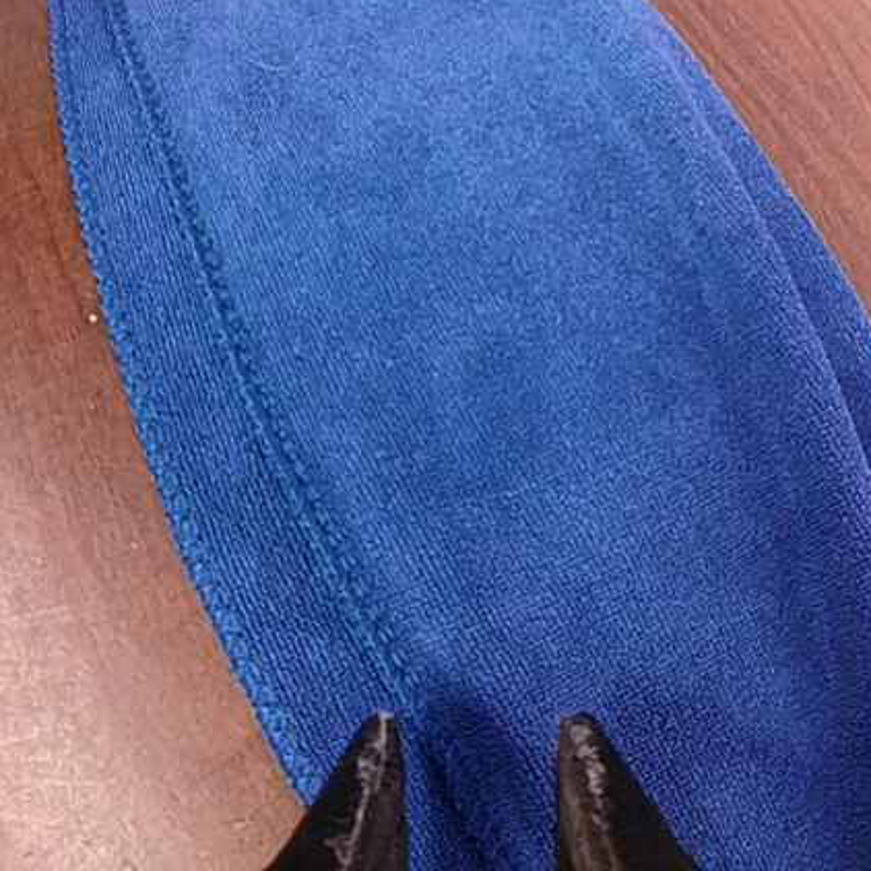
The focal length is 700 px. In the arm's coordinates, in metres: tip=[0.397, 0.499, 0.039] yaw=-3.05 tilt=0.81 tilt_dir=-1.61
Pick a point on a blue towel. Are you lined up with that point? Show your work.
Blue towel: at (531, 426)
Going straight down, the gripper lands at: (472, 735)
Error right in the picture ~ 0.011 m
Error up in the picture ~ 0.053 m
Picture right, in the arm's axes = (cos(yaw), sin(yaw)) = (cos(-3.05), sin(-3.05)) = (-0.996, -0.091)
Picture up, in the arm's axes = (-sin(yaw), cos(yaw)) = (0.091, -0.996)
Move = error right * picture right + error up * picture up = 0.011 * (-0.996, -0.091) + 0.053 * (0.091, -0.996) = (-0.006, -0.054) m
New position = tip + move = (0.397, 0.499) + (-0.006, -0.054) = (0.391, 0.445) m
Distance to move = sqrt((-0.006)**2 + (-0.054)**2) = 0.054 m
Lined up (within 0.02 m)? 0.054 >= 0.02, so no
